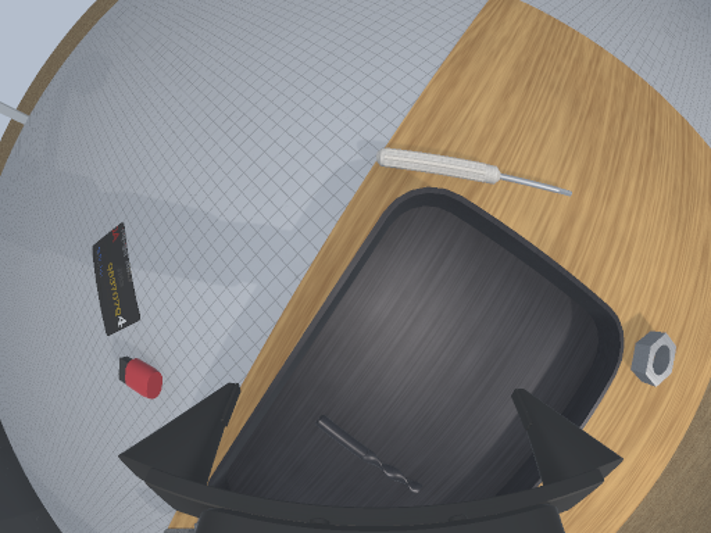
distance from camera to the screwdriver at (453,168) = 6.2 inches.
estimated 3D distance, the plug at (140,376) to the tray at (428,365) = 7.6 inches.
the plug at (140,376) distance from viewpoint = 6.6 inches.
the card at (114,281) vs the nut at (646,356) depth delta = 2.9 inches.
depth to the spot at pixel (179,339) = 7.3 inches.
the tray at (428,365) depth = 6.2 inches.
